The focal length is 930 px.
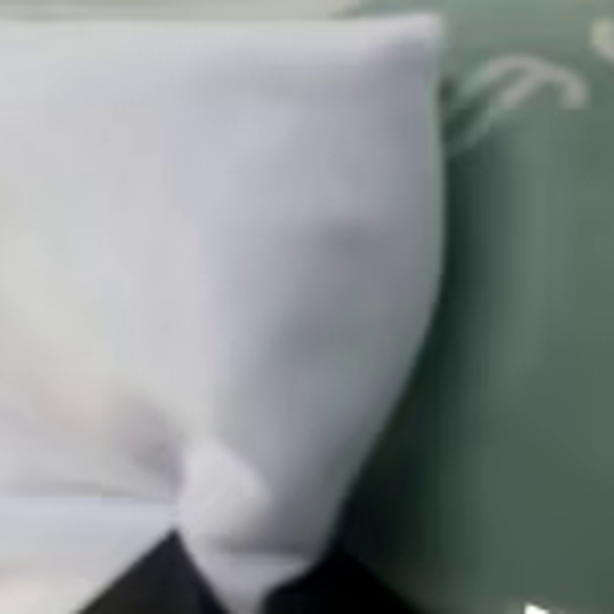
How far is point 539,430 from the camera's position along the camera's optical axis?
4.63 inches

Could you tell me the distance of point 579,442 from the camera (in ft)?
0.375

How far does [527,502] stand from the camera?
0.401 feet

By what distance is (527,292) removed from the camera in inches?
4.43

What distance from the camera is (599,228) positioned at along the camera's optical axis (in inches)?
4.07

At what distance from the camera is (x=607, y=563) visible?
117 millimetres

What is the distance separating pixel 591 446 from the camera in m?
0.113

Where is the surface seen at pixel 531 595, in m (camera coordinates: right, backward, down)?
(0.030, -0.126, 0.039)

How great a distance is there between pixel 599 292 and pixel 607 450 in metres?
0.020

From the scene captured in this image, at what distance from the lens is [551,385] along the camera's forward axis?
0.114m

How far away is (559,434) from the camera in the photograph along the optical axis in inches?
4.57

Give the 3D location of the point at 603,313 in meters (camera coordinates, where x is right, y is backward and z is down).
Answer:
(0.033, -0.106, 0.001)

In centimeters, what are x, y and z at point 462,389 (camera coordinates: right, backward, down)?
(2.0, -12.3, 1.1)
